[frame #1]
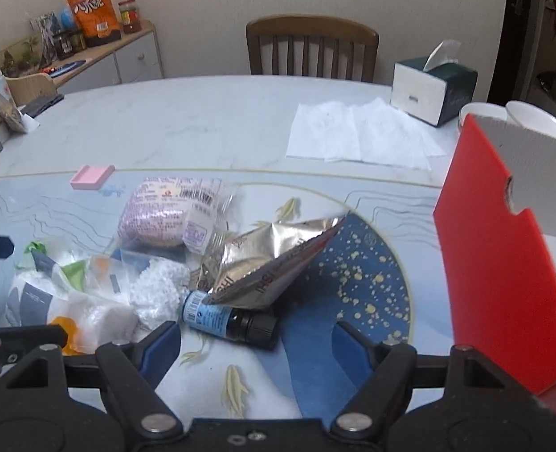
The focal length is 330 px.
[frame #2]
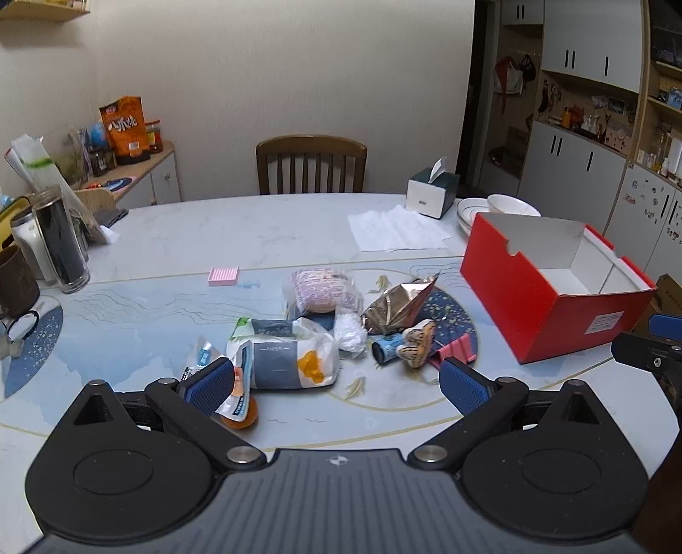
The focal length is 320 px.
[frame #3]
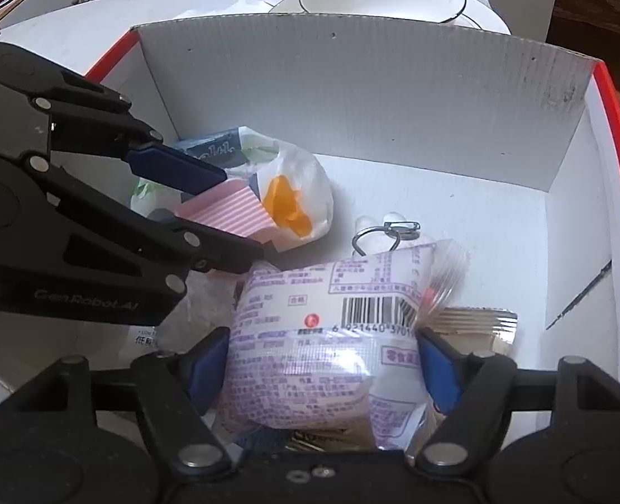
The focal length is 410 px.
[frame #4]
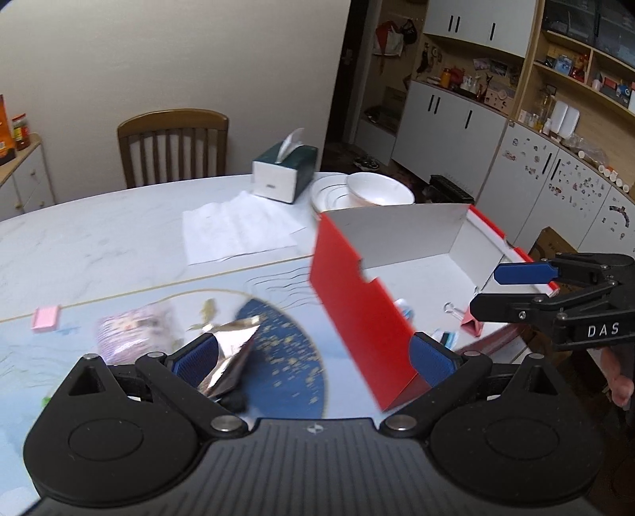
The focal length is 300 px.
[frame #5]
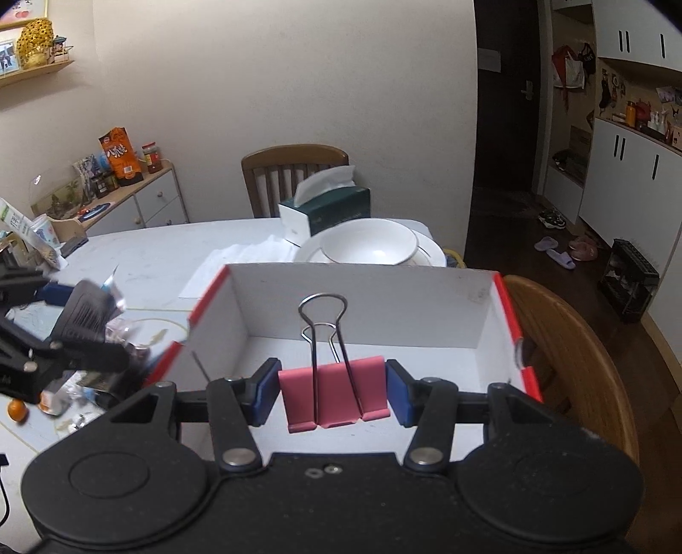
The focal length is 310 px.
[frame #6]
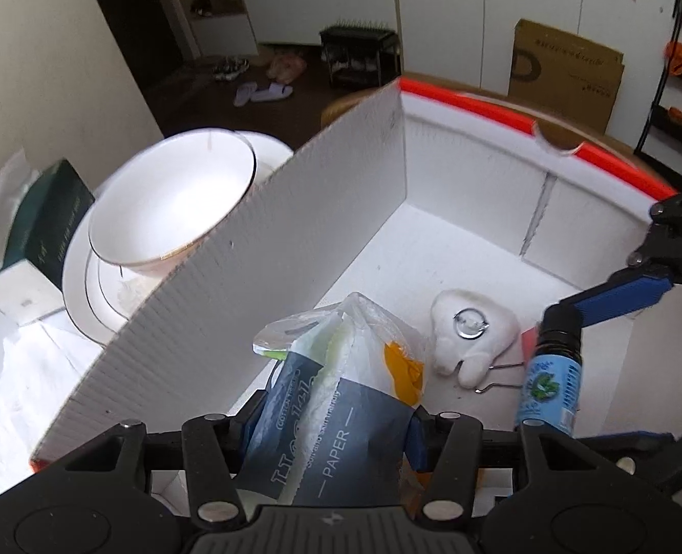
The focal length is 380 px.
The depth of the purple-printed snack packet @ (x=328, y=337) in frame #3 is 111 millimetres.
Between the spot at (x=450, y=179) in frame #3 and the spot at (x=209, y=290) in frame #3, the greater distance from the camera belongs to the spot at (x=450, y=179) in frame #3.
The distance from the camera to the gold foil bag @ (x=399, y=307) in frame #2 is 347 millimetres.
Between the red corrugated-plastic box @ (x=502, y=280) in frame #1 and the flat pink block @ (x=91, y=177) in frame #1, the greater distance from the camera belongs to the flat pink block.
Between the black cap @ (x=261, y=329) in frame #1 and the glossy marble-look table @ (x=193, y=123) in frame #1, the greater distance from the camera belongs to the glossy marble-look table.
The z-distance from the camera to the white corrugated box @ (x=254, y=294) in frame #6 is 192 millimetres.
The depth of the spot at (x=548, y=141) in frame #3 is 208 millimetres.
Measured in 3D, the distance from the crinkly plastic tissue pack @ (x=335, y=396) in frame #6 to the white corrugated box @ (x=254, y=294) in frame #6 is 99 millimetres.
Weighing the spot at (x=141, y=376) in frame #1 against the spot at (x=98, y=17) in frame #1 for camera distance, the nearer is the spot at (x=141, y=376) in frame #1.
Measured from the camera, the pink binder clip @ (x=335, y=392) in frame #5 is 129 millimetres away.
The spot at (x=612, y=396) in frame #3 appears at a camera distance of 65 millimetres.
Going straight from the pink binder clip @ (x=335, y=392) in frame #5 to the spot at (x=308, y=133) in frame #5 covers 1184 millimetres.
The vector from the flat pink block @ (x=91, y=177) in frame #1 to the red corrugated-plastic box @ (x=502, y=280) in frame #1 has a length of 398 millimetres.
